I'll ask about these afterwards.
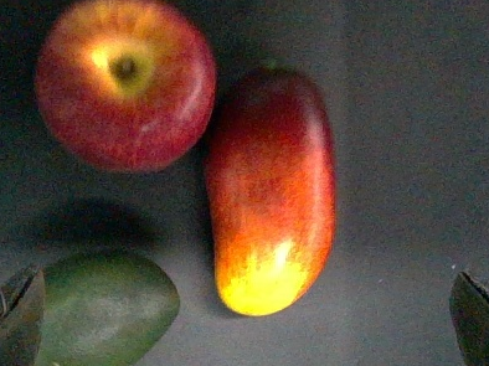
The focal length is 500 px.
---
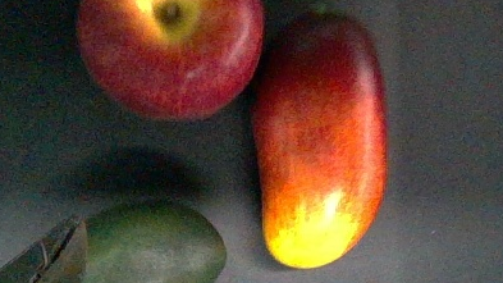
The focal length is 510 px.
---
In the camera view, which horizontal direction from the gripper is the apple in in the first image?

left

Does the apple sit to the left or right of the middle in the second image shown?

left

